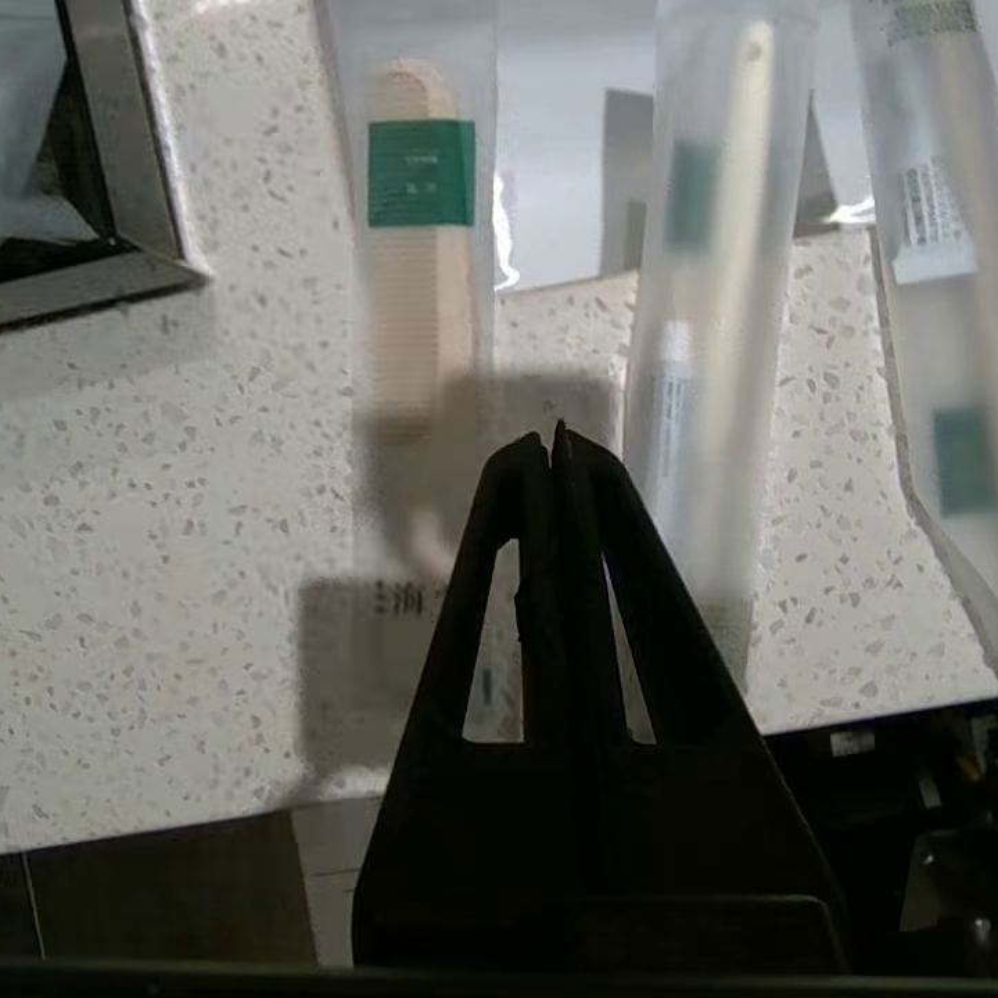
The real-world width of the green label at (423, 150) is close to three centimetres.
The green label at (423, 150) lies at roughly twenty-four centimetres from the camera.
